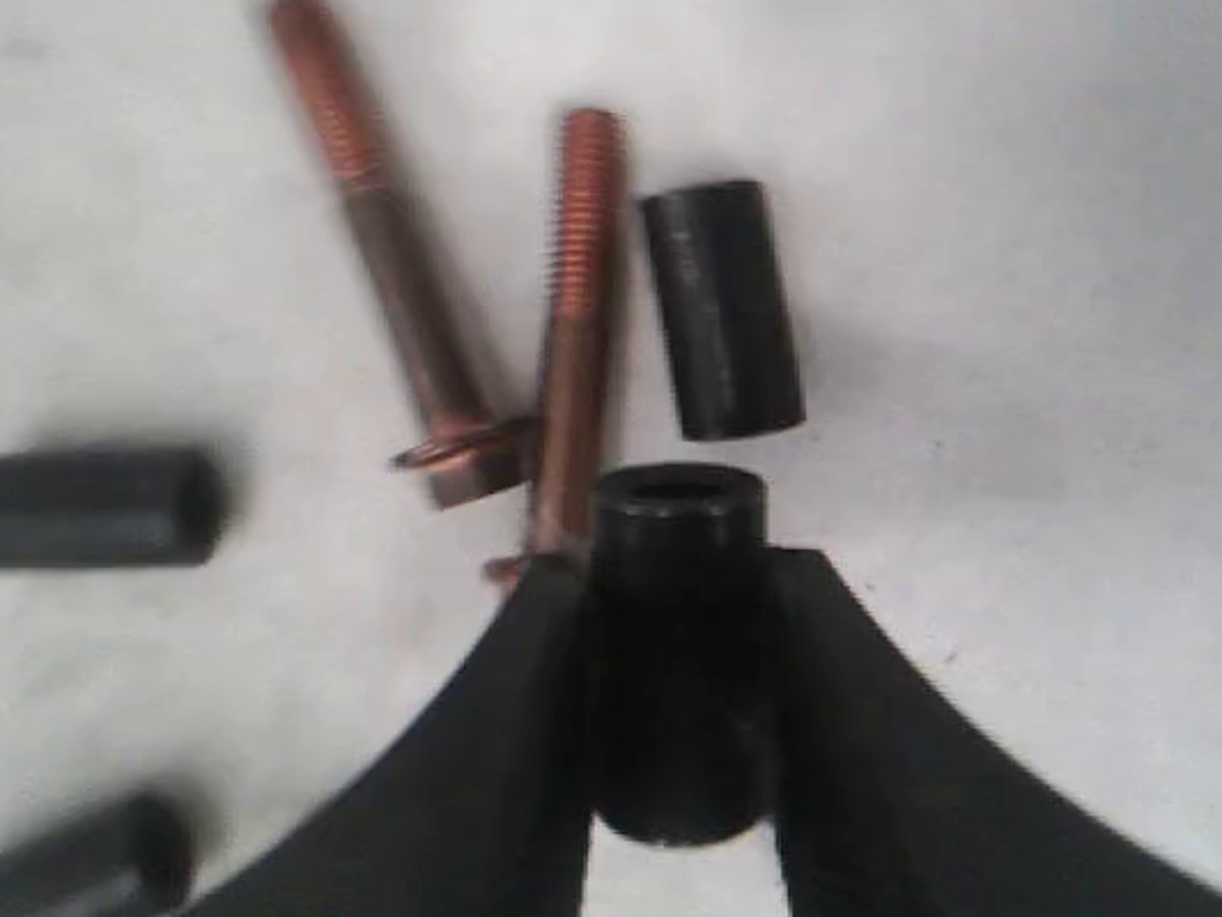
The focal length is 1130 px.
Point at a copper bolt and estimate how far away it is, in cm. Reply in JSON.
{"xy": [472, 456], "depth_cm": 15.3}
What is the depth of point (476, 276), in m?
0.153
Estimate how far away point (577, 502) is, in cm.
15.3
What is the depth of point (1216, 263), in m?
0.146
